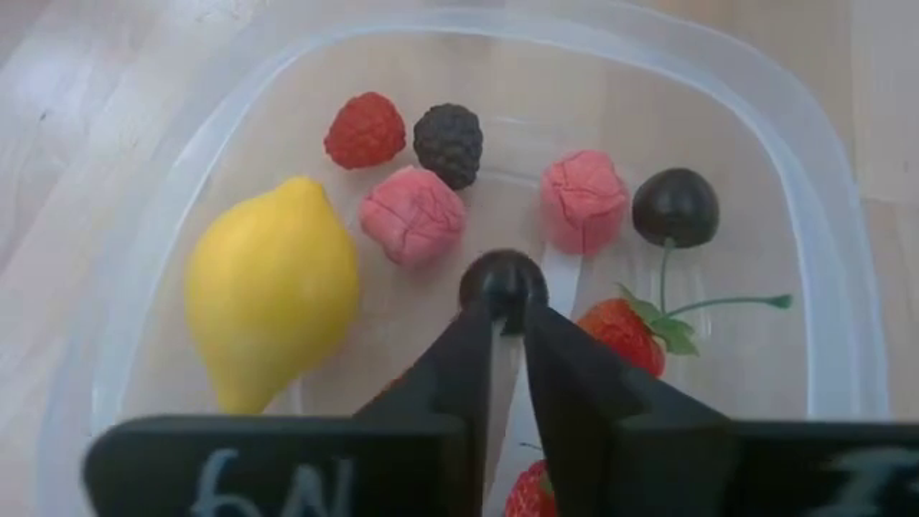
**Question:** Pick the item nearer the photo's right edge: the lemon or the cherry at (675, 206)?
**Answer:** The cherry

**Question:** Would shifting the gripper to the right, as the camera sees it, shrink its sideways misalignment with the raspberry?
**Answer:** No

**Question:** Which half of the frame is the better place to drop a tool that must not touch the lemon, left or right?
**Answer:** Right

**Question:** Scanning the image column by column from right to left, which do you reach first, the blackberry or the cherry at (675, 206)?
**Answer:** The cherry

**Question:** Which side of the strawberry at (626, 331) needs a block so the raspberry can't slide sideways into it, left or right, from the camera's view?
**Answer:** Left

